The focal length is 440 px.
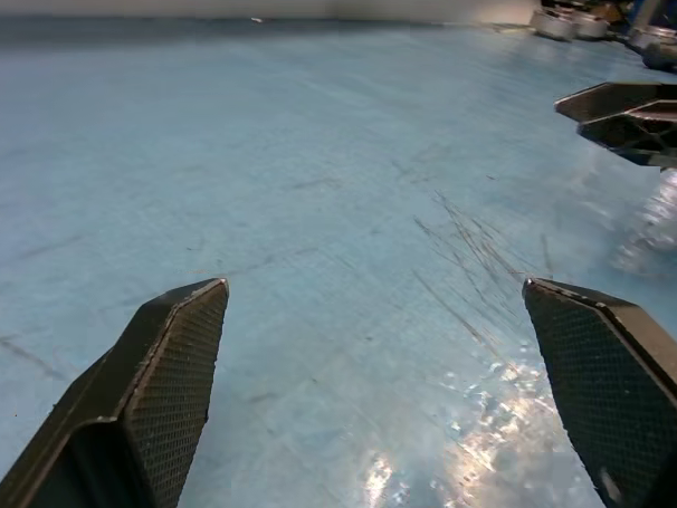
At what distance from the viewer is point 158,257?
174 mm

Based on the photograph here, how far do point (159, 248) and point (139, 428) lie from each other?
0.420ft

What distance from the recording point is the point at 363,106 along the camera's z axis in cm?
37.0

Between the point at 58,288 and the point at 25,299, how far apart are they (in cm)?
1.0

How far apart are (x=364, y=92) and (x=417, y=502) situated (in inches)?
14.41

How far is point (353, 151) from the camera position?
0.942 ft

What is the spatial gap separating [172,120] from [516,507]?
0.284 m

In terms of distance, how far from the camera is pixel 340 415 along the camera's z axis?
12.8 cm

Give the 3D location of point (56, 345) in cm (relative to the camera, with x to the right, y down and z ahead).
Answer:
(-8.7, 2.8, 13.4)

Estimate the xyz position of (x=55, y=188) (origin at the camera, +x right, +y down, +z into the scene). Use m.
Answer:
(-0.133, -0.031, 0.207)

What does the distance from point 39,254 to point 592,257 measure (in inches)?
9.73

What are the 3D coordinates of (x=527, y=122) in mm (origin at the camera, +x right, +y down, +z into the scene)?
(173, -120, 402)

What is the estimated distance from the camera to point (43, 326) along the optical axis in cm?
14.0

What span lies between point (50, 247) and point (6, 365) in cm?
5.9

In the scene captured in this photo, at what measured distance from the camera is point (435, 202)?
0.800 feet

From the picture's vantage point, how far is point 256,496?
106mm

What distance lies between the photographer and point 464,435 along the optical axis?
0.128 m

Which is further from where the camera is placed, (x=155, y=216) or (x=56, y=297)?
(x=155, y=216)

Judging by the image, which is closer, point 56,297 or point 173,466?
point 173,466

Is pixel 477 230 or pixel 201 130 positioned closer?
pixel 477 230

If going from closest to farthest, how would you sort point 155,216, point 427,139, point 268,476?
point 268,476
point 155,216
point 427,139

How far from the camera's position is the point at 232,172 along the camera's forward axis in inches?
9.52

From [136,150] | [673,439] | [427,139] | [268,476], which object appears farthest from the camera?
[427,139]
